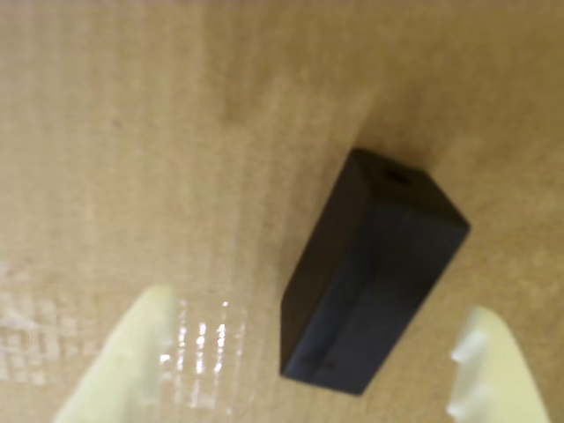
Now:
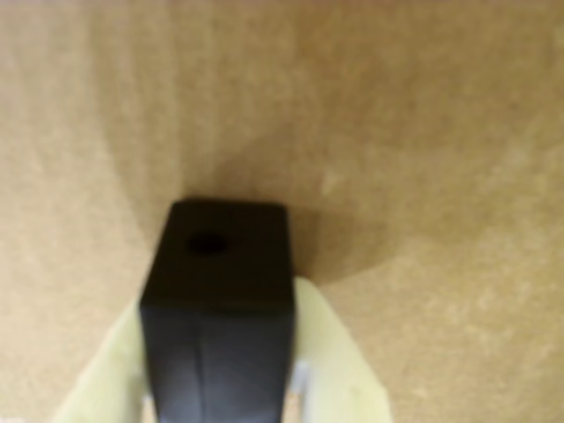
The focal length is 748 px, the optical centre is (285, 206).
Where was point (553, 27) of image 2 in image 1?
out of view
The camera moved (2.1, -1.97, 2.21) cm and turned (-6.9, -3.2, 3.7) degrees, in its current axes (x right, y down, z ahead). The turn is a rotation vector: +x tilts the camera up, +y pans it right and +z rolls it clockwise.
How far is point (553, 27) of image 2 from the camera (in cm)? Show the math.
In image 1: out of view, so can't triangulate
Depth ≈ 7.0 cm
